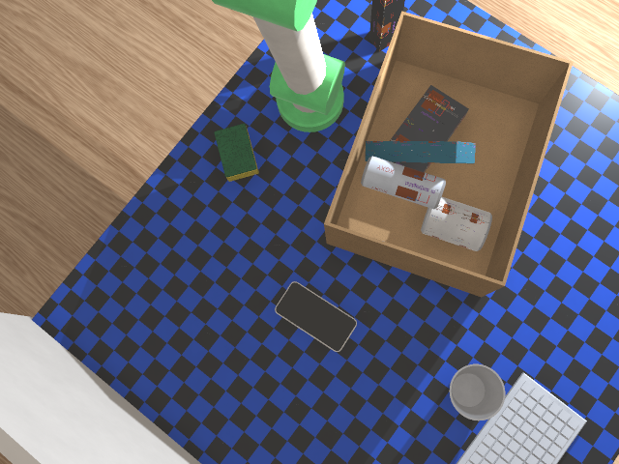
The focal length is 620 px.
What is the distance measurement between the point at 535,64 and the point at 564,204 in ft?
0.879

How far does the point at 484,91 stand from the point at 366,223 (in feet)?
1.153

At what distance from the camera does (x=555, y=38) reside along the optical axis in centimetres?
197.5

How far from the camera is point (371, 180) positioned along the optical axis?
3.392 feet

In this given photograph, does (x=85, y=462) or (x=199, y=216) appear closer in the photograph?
(x=85, y=462)

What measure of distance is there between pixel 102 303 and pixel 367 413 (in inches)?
20.96

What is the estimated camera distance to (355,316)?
1.144m

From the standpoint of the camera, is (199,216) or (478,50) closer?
(478,50)

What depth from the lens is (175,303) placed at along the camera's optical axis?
3.830 feet

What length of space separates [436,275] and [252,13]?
22.55 inches

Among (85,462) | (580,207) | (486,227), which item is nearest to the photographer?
(85,462)

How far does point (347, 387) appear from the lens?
1.119 metres

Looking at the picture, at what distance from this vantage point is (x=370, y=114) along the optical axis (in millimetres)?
1106

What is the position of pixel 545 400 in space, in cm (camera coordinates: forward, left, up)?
(108.0, -41.0, -29.2)

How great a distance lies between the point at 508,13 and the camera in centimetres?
200.2

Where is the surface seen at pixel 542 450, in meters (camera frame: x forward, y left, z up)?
(1.064, -0.397, -0.374)

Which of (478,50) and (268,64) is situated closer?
(478,50)

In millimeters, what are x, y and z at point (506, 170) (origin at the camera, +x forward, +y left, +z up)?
(1182, -373, 116)

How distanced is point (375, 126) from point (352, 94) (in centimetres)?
8.2

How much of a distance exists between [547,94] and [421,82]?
236mm

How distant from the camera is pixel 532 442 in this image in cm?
106.8

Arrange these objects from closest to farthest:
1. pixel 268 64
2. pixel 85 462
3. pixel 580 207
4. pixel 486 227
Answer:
1. pixel 85 462
2. pixel 486 227
3. pixel 580 207
4. pixel 268 64

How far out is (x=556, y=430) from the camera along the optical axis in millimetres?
1072
